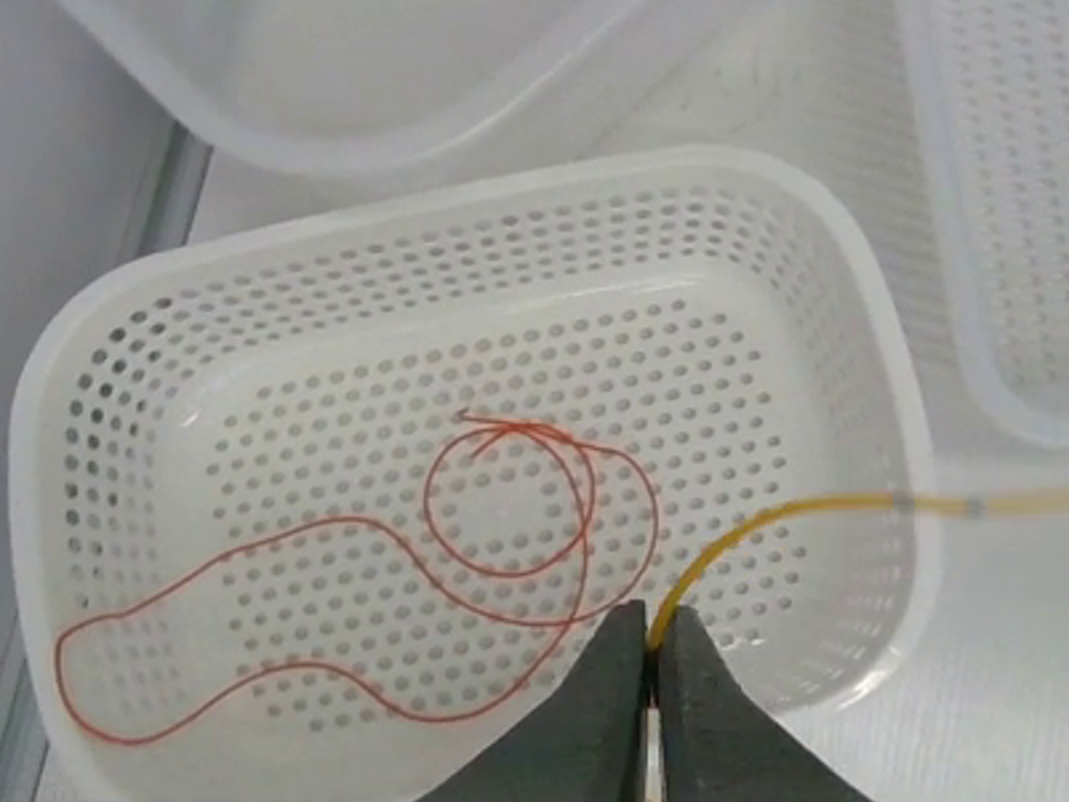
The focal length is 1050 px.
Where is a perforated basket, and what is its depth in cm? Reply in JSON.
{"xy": [678, 307], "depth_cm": 50.8}
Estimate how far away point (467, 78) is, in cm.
52.4
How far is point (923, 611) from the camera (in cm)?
39.6
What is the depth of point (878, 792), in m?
0.473
